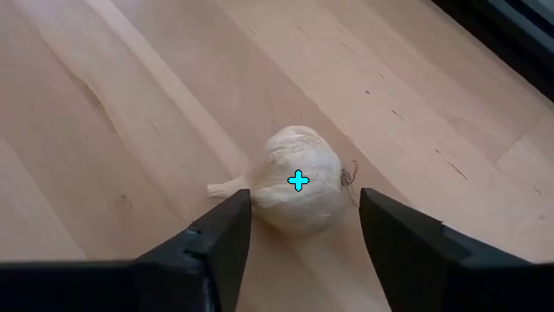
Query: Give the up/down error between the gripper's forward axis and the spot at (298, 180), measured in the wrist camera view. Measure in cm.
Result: Up 0.3 cm.
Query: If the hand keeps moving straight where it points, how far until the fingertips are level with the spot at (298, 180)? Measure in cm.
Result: 1.4 cm.
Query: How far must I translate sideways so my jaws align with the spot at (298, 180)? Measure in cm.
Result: Left 0.1 cm.
